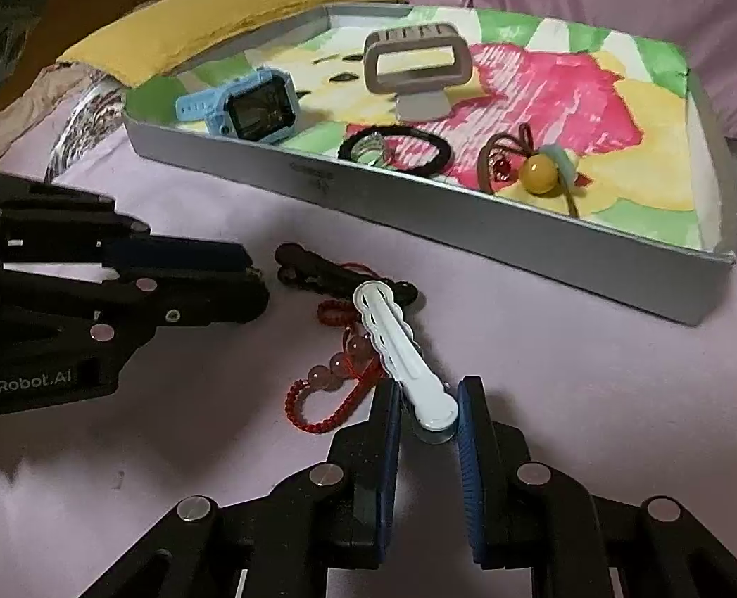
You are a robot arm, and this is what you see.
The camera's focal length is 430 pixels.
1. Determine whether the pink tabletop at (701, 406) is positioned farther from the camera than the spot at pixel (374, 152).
no
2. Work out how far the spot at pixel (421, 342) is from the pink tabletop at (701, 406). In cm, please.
10.4 cm
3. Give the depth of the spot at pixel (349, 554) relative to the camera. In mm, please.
64 mm
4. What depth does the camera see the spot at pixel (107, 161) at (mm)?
270 mm
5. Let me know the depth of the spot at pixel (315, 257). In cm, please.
16.6 cm
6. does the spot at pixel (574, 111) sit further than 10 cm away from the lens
yes
